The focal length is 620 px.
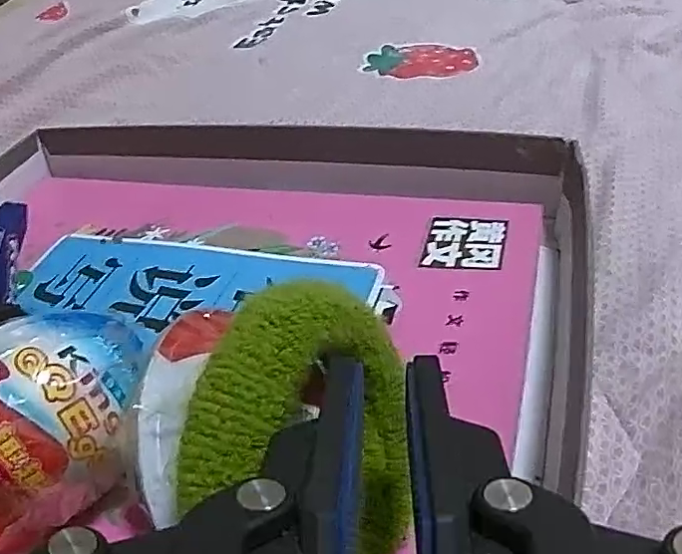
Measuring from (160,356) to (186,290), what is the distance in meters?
0.10

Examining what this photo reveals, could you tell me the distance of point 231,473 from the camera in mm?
110

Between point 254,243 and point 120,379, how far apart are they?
0.12m

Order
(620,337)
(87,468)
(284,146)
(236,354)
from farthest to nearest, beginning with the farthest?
(284,146)
(620,337)
(87,468)
(236,354)

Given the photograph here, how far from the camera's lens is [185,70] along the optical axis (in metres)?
0.43

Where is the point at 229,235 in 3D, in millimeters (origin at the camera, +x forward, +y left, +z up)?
(268, 49, 18)

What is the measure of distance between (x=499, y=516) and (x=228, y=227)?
8.48 inches

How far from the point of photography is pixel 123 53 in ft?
1.51

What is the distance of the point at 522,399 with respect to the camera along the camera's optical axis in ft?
0.57

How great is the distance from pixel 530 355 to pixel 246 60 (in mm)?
330

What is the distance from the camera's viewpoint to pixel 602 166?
0.27m

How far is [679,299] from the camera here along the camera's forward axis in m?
0.20

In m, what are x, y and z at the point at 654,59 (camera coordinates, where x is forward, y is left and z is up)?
(0.353, -0.209, 0.144)

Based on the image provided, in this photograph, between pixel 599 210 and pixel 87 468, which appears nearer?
pixel 87 468

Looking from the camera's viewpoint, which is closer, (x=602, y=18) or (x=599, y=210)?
(x=599, y=210)

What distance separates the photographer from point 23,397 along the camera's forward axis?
136 millimetres

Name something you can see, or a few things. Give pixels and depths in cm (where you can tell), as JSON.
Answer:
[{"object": "toy pack", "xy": [38, 418], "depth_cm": 13.6}, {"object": "green fuzzy hair ring", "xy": [277, 379]}]

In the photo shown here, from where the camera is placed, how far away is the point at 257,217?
27.6 cm
